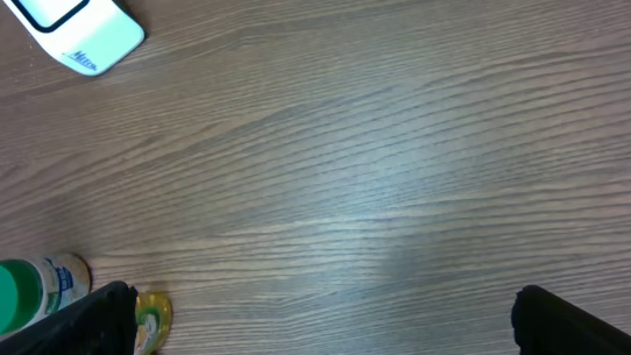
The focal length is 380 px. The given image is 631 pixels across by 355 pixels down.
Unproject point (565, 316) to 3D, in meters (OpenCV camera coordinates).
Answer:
(0.051, 0.028, 0.074)

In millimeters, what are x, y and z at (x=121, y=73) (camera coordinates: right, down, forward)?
(-227, -122, 450)

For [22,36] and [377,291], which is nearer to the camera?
[377,291]

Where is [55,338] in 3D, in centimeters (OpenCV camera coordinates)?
(-4.7, 2.9, 7.2)

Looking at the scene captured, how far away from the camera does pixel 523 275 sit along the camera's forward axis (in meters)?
0.337

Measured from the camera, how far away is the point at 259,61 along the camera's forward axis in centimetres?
41.4

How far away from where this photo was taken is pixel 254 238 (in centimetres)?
39.6

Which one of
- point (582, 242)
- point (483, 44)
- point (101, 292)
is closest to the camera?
point (101, 292)

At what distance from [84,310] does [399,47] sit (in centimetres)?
36.8

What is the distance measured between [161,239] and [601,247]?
43.3 centimetres

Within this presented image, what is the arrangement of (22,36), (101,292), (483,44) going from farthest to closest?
1. (22,36)
2. (483,44)
3. (101,292)

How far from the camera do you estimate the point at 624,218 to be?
0.322 m

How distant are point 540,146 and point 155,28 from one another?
439 millimetres

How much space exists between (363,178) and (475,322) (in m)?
0.169

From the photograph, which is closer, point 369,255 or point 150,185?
point 369,255

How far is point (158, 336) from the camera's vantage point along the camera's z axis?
1.288 feet

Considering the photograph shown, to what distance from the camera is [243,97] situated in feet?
1.357

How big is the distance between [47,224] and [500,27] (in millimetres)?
542

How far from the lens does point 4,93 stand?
1.590ft

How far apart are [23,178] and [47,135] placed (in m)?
0.058

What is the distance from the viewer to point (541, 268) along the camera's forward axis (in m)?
0.334

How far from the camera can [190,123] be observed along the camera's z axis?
425 mm

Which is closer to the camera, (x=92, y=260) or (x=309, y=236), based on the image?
(x=309, y=236)
